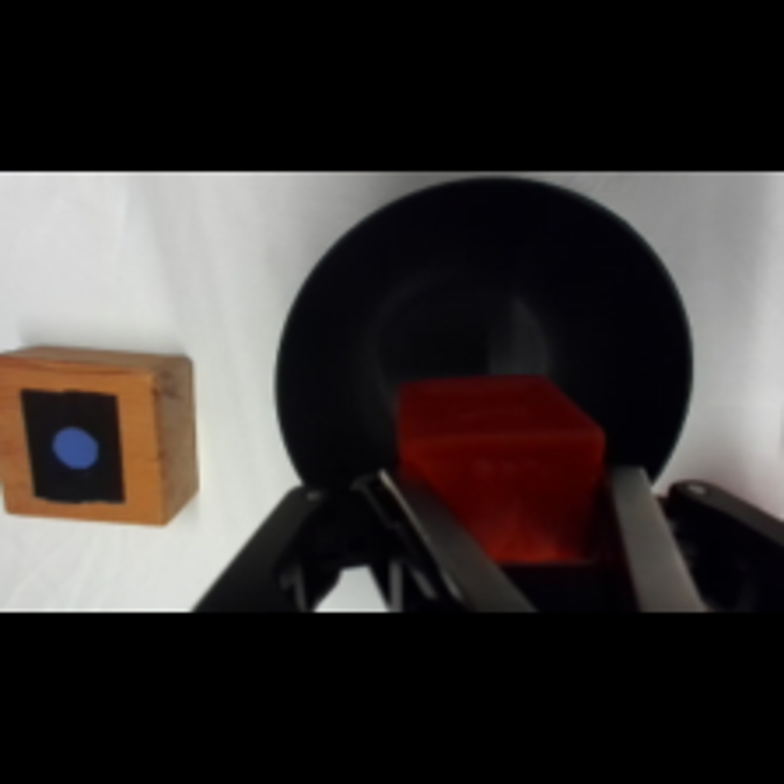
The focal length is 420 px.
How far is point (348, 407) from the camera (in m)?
0.230
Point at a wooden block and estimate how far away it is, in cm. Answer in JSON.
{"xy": [106, 435], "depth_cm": 21.6}
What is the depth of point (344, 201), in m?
0.221
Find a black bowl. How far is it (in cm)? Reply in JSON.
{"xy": [474, 274], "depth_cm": 22.6}
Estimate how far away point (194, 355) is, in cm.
24.3
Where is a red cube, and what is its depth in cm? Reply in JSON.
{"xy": [519, 463], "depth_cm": 11.0}
